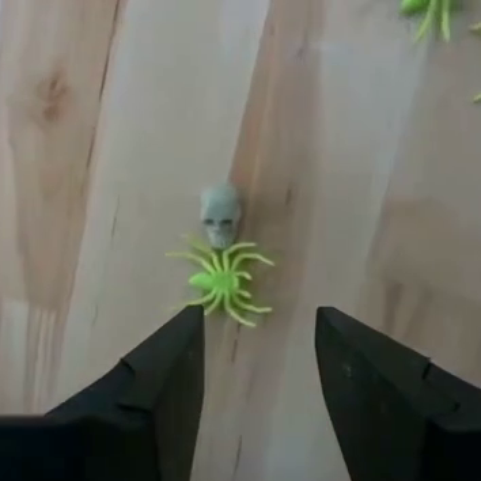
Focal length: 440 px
Going 2.4 inches along the direction the fingers point: short of the pale skull at (222, 205) still? (yes/no)
No.
Does the hand have to go higher or lower in its camera image to point at the pale skull at (222, 205)?
Up.
Hey, is the hand aimed at the green spider at (219, 280) to within about 0.99 inches? (yes/no)
Yes.
